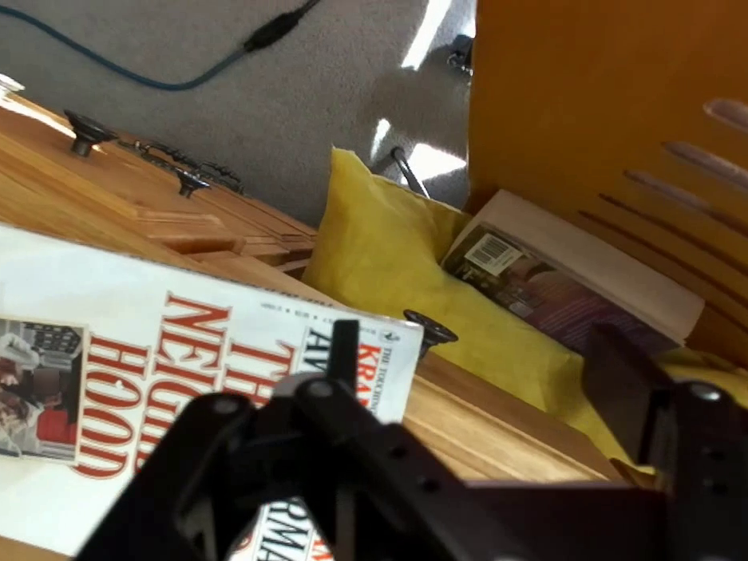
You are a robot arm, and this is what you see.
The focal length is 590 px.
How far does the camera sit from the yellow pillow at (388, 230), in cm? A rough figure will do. 47
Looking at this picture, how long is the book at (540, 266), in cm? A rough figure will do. 17
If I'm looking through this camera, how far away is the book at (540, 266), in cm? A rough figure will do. 42
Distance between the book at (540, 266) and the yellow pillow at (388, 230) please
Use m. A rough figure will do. 0.12
